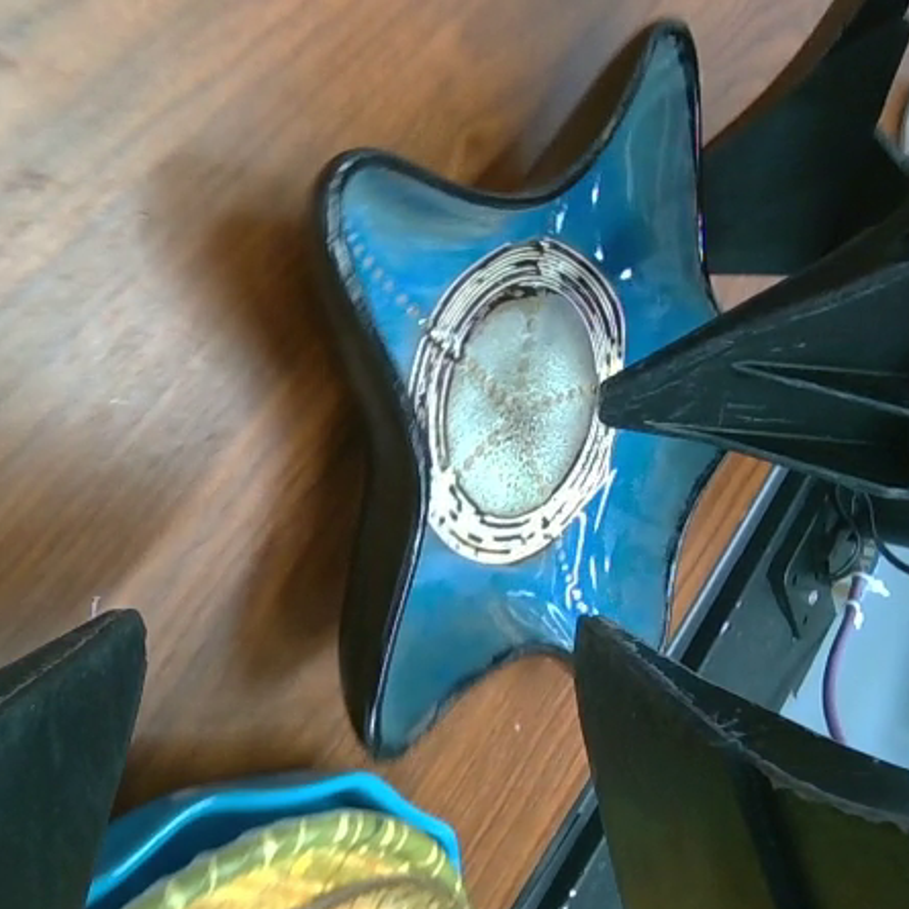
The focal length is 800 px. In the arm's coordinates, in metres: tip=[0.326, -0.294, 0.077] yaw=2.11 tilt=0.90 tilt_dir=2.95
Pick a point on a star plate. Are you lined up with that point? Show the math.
Star plate: pixel (521, 399)
Where the gripper would land if lowered straight down: (194, 549)
Gap right in the image: about 0.106 m
Gap up in the image: about 0.032 m
Image right, in the arm's axes = (cos(yaw), sin(yaw)) = (cos(2.11), sin(2.11)) = (-0.513, 0.858)
Image up, in the arm's axes = (-sin(yaw), cos(yaw)) = (-0.858, -0.513)
Move = gap right * image right + gap up * image up = 0.106 * (-0.513, 0.858) + 0.032 * (-0.858, -0.513) = (-0.082, 0.075) m
Target = tip + move = (0.326, -0.294) + (-0.082, 0.075) = (0.244, -0.219) m
Length of the move = sqrt((-0.082)^2 + 0.075^2) = 0.111 m
Lined up (within 0.02 m)? 0.111 >= 0.02, so no
